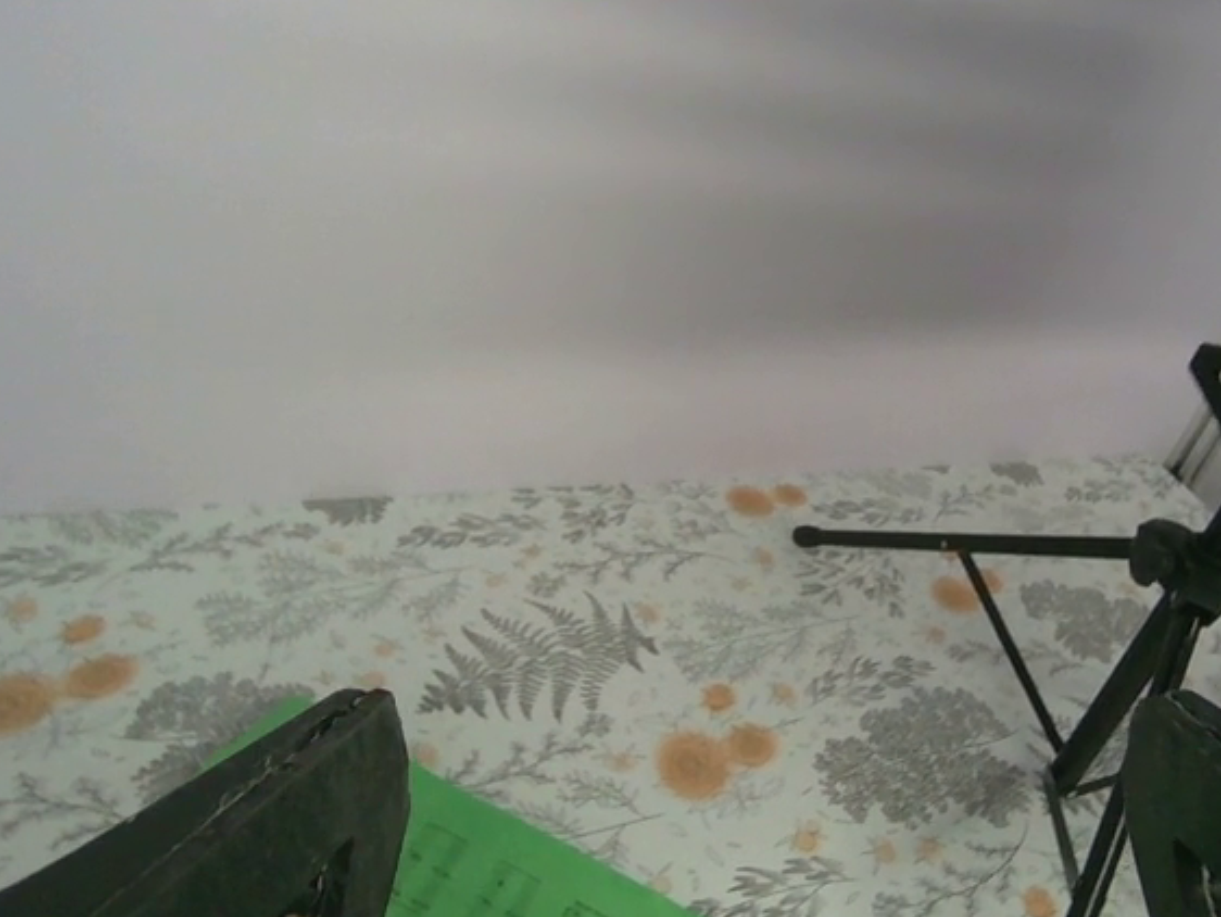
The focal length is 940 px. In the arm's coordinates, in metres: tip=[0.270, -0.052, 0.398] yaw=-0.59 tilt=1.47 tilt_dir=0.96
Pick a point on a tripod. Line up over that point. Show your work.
Tripod: at (1191, 563)
Spot straight below the gripper: below the image
Gap right in the image ≈ 0.256 m
Gap up in the image ≈ 0.290 m
Image right, in the arm's axes = (cos(yaw), sin(yaw)) = (cos(-0.59), sin(-0.59)) = (0.831, -0.556)
Image up, in the arm's axes = (-sin(yaw), cos(yaw)) = (0.556, 0.831)
Move = gap right × image right + gap up × image up = 0.256 × (0.831, -0.556) + 0.290 × (0.556, 0.831) = (0.374, 0.099) m
Goal = tip + move = (0.270, -0.052) + (0.374, 0.099) = (0.644, 0.047) m
Length of the move = √(0.374² + 0.099²) = 0.387 m
Lined up to begin with (within 0.02 m)? 0.387 ≥ 0.02, so no
